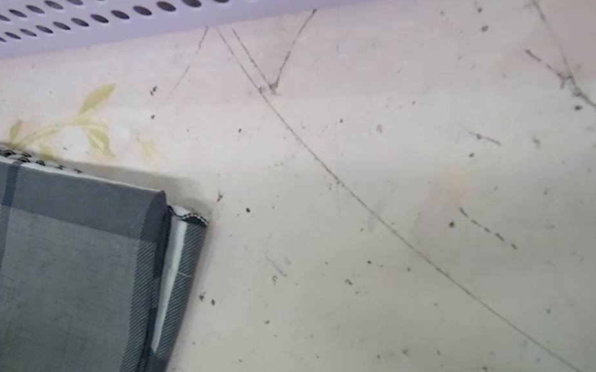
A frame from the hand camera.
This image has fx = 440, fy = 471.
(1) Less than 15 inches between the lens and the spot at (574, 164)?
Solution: Yes.
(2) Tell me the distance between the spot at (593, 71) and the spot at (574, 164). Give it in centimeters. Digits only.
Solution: 2.9
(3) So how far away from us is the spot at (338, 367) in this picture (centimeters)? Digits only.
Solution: 15.9
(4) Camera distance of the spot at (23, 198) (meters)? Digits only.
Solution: 0.240
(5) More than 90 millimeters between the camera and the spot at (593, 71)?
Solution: Yes.
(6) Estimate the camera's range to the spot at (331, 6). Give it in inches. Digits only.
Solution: 7.9
